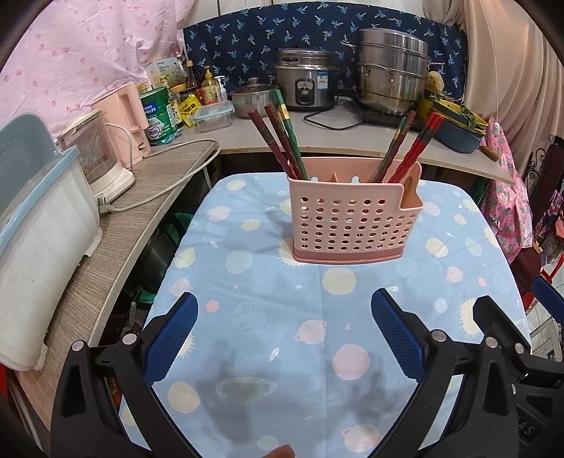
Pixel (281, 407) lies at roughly 19 centimeters from the camera.
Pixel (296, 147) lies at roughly 25 centimeters from the camera.
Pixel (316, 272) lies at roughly 32 centimeters from the camera.
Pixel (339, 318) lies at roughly 26 centimeters from the camera.
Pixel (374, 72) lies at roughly 53 centimeters from the camera.
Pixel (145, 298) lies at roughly 47 centimeters from the camera.
